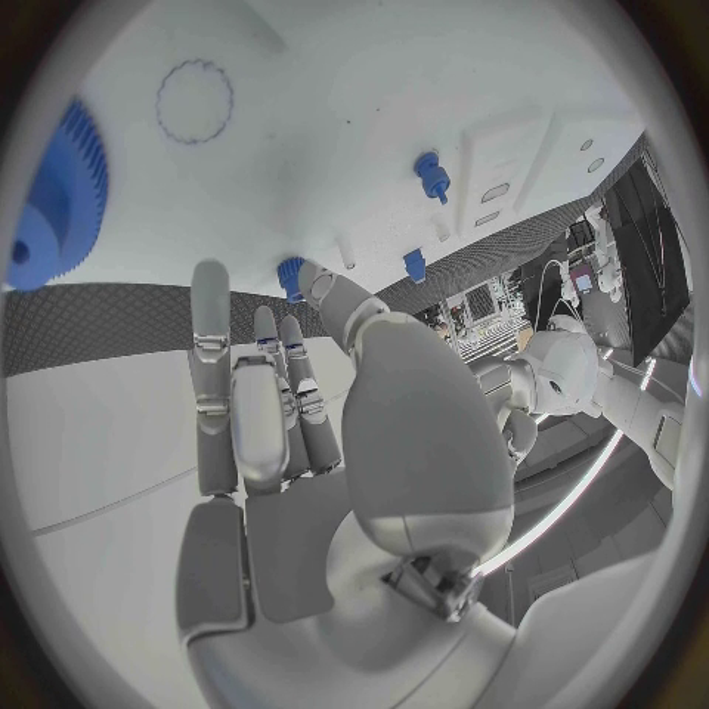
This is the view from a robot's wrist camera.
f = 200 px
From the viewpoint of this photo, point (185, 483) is 71.6 centimeters away.
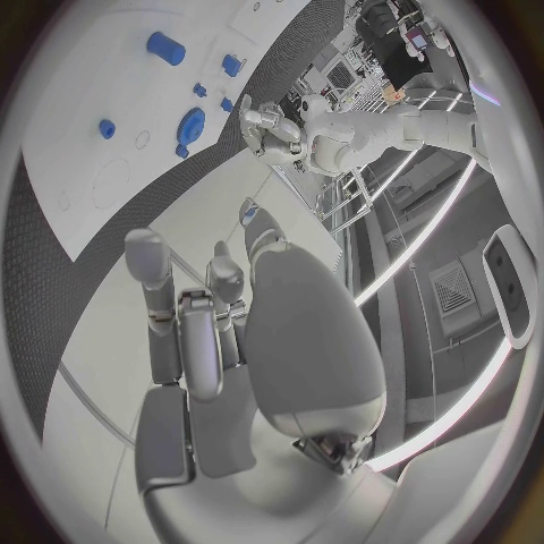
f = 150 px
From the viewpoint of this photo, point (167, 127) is 16.3 centimeters away.
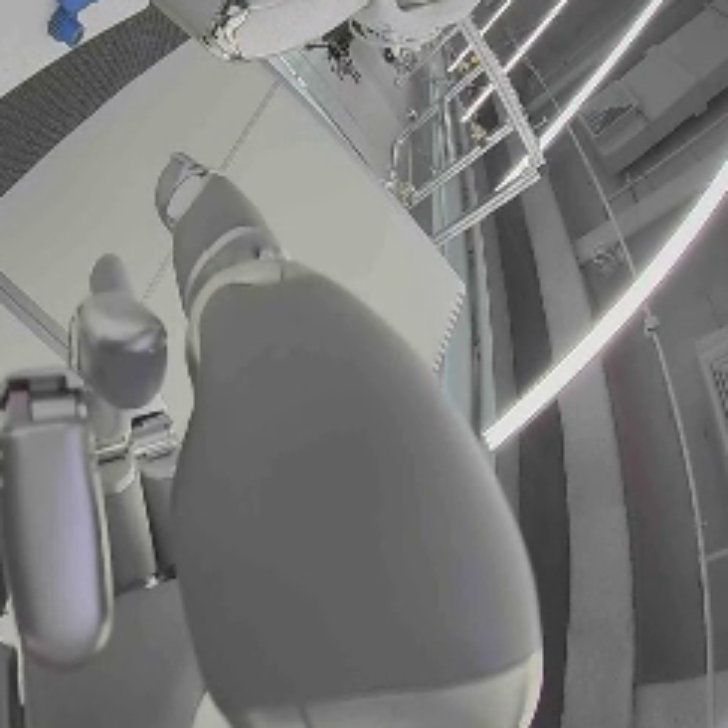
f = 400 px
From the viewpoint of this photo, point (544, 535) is 232.8 centimeters away.
